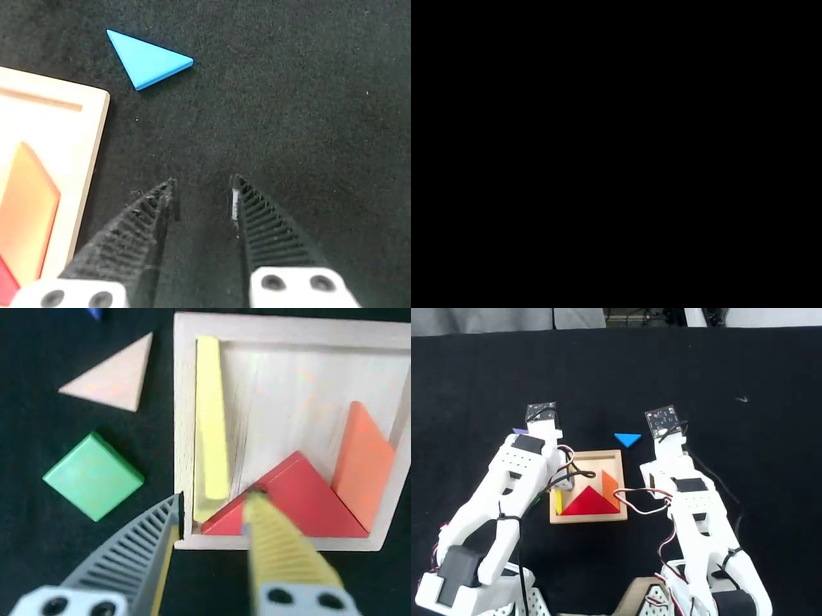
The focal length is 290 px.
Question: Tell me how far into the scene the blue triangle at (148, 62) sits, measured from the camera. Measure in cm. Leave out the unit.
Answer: 15.3

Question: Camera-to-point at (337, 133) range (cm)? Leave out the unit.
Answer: 16.9

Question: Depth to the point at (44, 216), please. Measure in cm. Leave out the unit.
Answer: 14.4

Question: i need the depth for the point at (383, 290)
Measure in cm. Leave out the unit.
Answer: 16.4

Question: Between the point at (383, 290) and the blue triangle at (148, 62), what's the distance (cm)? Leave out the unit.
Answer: 17.8

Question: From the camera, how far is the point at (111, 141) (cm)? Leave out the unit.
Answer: 15.5

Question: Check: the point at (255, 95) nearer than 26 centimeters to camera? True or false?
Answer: True.

